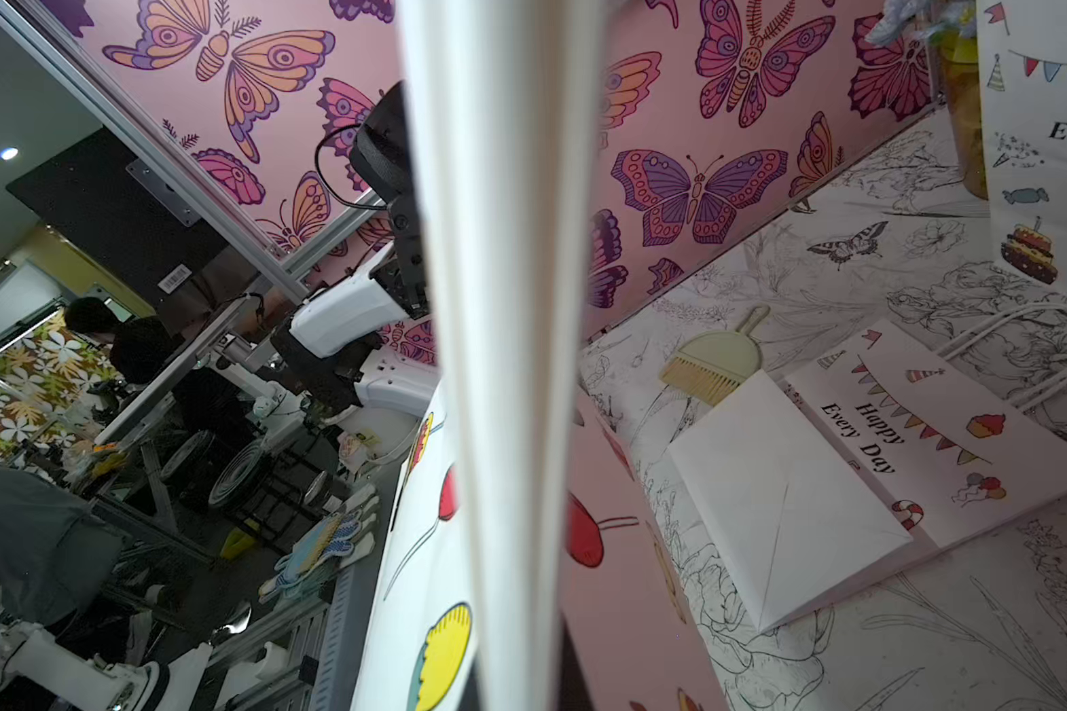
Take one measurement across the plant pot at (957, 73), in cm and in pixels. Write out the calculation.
Physical size ~ 15.4 cm
Opposite edges: (959, 62), (973, 194)
Size in the image = sqrt((973 - 959)**2 + (194 - 62)**2) = 133 px
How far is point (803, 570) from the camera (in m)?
0.392
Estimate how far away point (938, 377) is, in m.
0.435
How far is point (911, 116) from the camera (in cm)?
76.2
